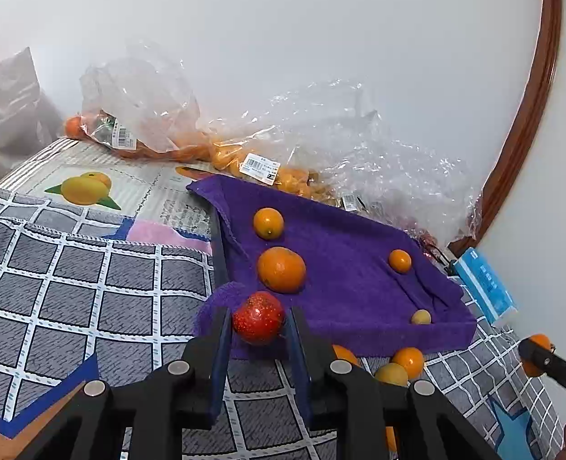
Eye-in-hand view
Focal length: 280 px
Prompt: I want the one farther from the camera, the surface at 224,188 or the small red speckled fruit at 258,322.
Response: surface at 224,188

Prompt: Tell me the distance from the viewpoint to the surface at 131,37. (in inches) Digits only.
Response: 13.7

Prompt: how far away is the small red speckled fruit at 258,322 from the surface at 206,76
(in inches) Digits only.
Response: 17.9

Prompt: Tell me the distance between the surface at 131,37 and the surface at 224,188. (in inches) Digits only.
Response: 14.0

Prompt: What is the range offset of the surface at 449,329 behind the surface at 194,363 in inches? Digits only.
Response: 7.1

